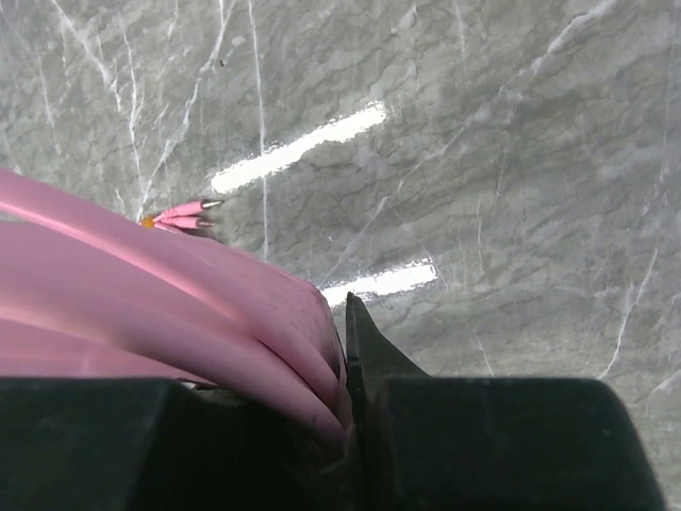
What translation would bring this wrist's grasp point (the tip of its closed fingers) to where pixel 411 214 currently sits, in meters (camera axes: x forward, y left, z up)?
(0.110, -0.044, 0.042)

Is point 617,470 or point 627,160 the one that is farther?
point 627,160

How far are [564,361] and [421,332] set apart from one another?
89 millimetres

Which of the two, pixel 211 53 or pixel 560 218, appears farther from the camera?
pixel 211 53

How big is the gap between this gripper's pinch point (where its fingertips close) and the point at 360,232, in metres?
0.128

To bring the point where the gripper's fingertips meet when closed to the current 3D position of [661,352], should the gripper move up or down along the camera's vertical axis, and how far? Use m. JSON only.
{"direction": "down", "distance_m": 0.039}

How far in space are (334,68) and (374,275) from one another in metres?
0.130

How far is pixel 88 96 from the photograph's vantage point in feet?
1.002

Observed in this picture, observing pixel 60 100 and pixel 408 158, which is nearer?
pixel 408 158

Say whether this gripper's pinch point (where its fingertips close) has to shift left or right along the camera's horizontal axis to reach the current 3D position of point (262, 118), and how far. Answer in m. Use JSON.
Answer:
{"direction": "left", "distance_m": 0.050}

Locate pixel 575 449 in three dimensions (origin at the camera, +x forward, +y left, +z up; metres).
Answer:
(0.030, -0.017, -0.014)

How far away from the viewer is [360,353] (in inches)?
3.60

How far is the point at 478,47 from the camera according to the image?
22.1cm

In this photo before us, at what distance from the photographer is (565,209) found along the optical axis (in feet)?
0.759

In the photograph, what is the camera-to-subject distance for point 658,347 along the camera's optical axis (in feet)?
0.781

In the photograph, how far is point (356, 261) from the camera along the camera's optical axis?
0.279 metres

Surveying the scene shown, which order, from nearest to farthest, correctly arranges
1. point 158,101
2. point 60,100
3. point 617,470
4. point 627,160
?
point 617,470
point 627,160
point 158,101
point 60,100

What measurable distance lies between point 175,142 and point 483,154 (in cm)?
20.9

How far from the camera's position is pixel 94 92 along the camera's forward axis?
30.3 centimetres

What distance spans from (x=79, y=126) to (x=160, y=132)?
7.5 centimetres

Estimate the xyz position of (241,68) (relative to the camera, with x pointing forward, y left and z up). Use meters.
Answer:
(0.264, 0.068, 0.117)

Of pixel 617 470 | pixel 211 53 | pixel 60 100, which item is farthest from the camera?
pixel 60 100

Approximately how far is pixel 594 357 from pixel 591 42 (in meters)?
0.176

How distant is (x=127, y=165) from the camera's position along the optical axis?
313 mm

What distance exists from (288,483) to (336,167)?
0.218 metres

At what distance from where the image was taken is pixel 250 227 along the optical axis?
0.972 ft

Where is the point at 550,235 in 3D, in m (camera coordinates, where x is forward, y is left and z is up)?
(0.238, -0.116, 0.010)
